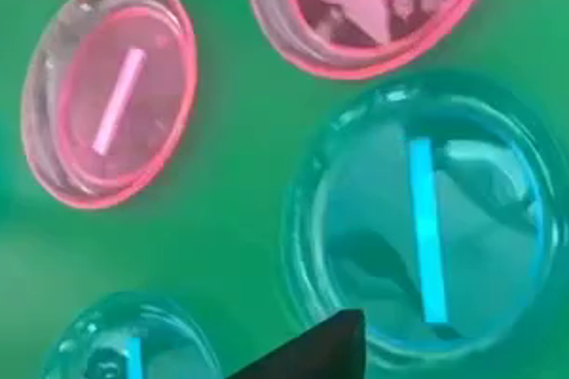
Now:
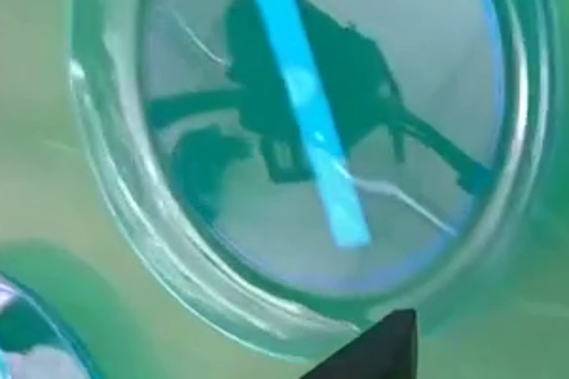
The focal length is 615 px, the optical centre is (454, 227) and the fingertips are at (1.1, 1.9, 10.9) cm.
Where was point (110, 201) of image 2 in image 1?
[289, 276]
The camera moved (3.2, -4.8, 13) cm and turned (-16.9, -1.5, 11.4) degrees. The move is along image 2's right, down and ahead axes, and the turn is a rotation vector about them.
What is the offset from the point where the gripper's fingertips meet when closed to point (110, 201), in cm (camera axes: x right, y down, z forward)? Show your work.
Same point in image 1: (289, 276)
Lens distortion: small
Corrected for the turn = (289, 276) rotated by (16.9, 1.5, -11.4) degrees = (299, 125)
Parallax in x = 299 - 110 = 189 px
Pixels from centre = 299 - 454 = -155 px
Depth = (focal length * move right - pixels from centre * move ahead) / parallax = (615 * 3.2 - (-155) * 13) / 189 = (1968 - (-2015)) / 189 = 3983 / 189 = 21.1 cm
Right of the camera = (x - centre x) * depth / focal length = (110 - 454) * 21.1 / 615 = -11.8 cm
Down from the camera = (y - centre y) * depth / focal length = (201 - 227) * 21.1 / 615 = -0.9 cm
From the fingertips = (right, down, depth) - fingertips = (-11.8, -0.9, 21.1) - (1.1, 1.9, 10.9) = (-12.9, -2.8, 10.2) cm
Between the fingers? no
